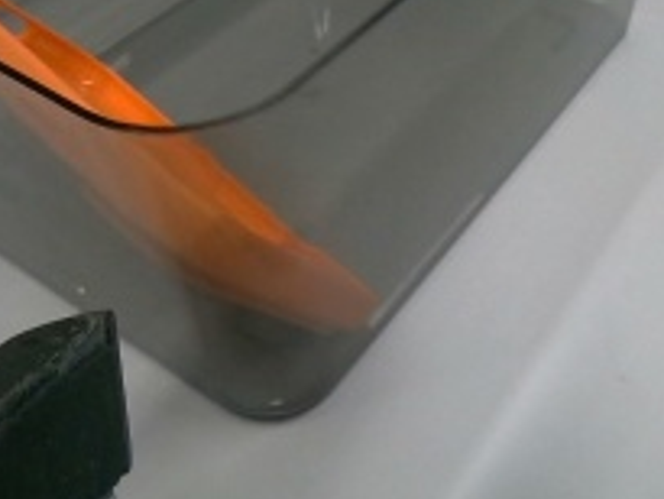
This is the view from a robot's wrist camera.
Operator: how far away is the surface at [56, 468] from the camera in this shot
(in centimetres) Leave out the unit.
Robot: 7.3
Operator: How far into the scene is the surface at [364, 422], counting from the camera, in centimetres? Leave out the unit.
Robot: 18.2
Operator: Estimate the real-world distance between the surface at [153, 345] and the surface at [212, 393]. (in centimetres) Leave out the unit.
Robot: 2.0
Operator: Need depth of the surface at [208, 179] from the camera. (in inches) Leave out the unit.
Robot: 4.4
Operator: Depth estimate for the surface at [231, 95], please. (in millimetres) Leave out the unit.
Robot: 268
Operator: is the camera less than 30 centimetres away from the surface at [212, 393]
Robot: yep
